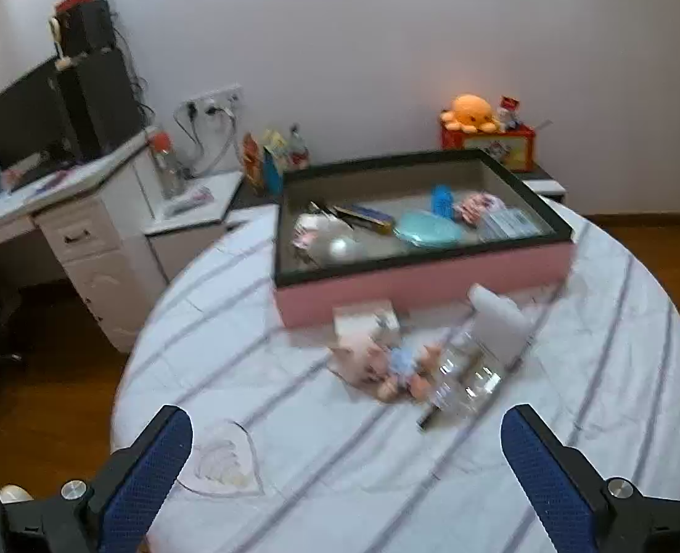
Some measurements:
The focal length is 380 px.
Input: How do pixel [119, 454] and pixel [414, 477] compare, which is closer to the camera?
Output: pixel [119, 454]
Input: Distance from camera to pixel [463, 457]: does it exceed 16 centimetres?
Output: yes
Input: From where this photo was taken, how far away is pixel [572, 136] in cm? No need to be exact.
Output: 138 centimetres
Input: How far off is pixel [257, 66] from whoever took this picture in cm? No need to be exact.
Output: 123 centimetres
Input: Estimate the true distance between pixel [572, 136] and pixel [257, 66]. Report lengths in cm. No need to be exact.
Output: 134 centimetres
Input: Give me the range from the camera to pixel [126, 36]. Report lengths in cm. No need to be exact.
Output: 108 centimetres
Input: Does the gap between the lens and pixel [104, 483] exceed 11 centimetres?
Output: no
